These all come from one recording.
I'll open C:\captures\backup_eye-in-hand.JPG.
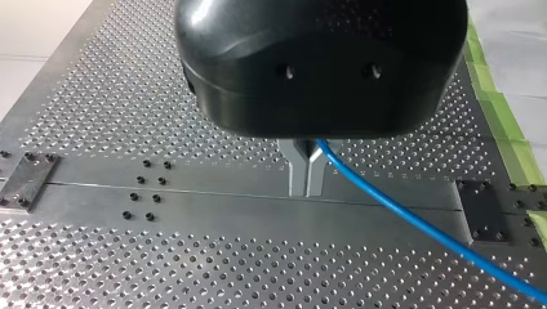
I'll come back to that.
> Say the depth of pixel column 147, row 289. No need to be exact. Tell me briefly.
The camera depth at pixel column 147, row 289 is 18 in.
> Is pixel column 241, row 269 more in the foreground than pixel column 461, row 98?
Yes
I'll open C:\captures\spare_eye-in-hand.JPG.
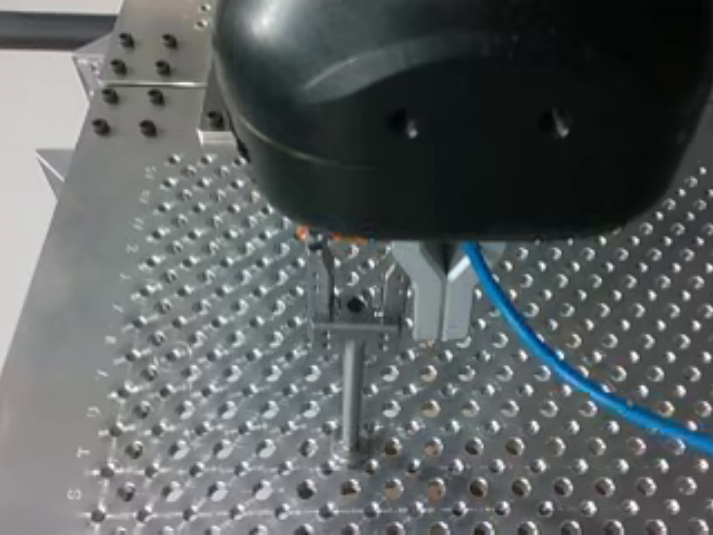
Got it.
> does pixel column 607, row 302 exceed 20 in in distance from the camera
No
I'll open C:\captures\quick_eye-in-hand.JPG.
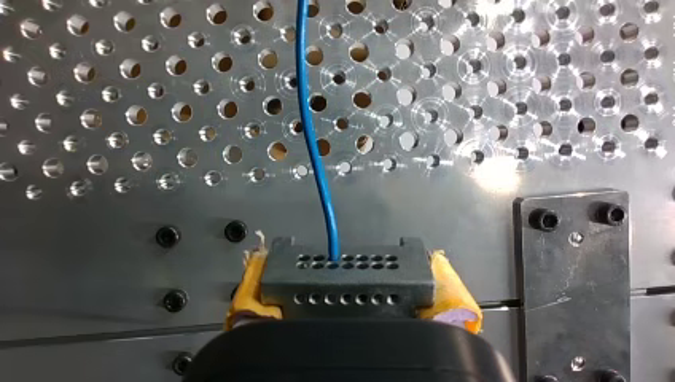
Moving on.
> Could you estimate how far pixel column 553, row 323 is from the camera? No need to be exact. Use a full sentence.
The estimated depth of pixel column 553, row 323 from the camera is 9 in.
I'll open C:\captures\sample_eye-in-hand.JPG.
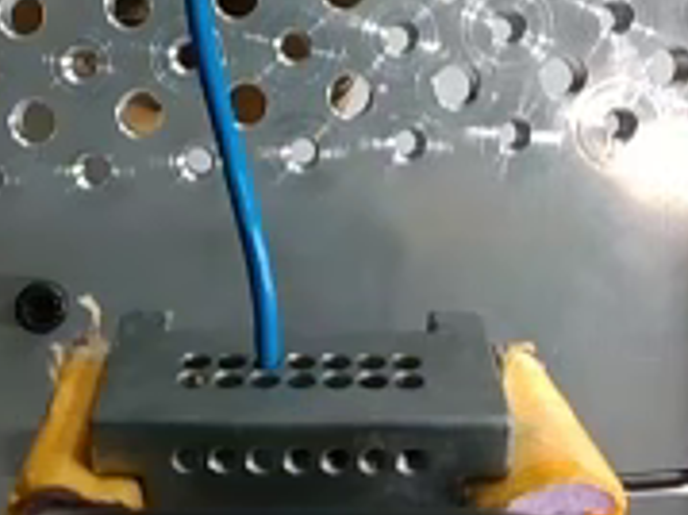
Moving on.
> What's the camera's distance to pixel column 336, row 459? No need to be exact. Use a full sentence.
The range from the camera to pixel column 336, row 459 is 4 in.
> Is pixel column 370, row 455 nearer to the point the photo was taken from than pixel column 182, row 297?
Yes
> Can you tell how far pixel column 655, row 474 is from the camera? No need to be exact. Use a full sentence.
From the lens, pixel column 655, row 474 is about 9 in away.
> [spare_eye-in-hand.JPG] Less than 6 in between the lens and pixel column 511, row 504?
No
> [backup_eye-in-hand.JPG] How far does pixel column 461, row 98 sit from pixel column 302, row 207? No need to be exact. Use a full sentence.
The segment joining pixel column 302, row 207 and pixel column 461, row 98 has a length of 15 in.
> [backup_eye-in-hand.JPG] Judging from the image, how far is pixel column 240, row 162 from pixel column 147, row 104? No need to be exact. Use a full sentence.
Pixel column 240, row 162 and pixel column 147, row 104 sit about 8 in from each other.
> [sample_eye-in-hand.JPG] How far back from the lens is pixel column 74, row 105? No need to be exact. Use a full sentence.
The picture puts pixel column 74, row 105 at a depth of 8 in.
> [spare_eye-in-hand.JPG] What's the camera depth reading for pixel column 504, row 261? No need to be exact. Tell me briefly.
The depth of pixel column 504, row 261 is 15 in.
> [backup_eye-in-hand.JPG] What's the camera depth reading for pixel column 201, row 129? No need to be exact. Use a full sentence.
The z-distance from the camera to pixel column 201, row 129 is 25 in.
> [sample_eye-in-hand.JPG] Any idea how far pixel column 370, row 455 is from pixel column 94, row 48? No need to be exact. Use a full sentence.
Between pixel column 370, row 455 and pixel column 94, row 48, the distance is 5 in.
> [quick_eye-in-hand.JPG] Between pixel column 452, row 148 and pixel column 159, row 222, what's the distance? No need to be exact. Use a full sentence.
The actual distance between pixel column 452, row 148 and pixel column 159, row 222 is close to 5 in.
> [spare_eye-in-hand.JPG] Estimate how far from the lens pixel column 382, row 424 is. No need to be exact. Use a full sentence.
Relative to the camera, pixel column 382, row 424 sits at a depth of 13 in.
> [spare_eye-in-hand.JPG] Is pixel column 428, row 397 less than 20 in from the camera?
Yes
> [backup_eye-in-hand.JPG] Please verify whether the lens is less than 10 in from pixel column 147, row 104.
No
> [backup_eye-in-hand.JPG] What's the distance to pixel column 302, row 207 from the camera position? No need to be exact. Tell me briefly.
Pixel column 302, row 207 sits 21 in from the camera.
